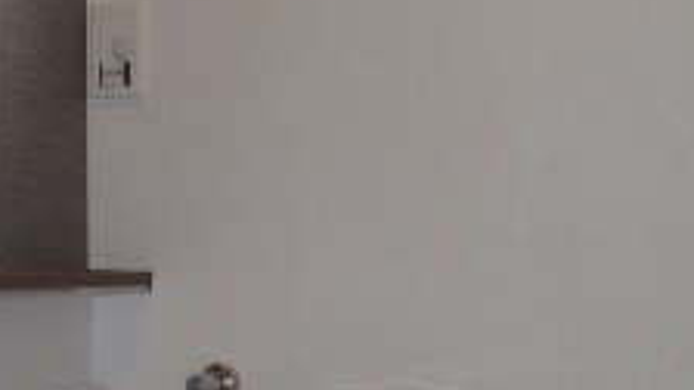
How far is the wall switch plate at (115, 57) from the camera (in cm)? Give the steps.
Edges: (115, 3), (115, 99)
True size ≈ 12.3 cm
Size in the image = 99 − 3 = 96 px
Focal length ≈ 1600 px
Depth = focal length × true size / size in the image = 1600 × 12.3 / 96 = 205.0 cm
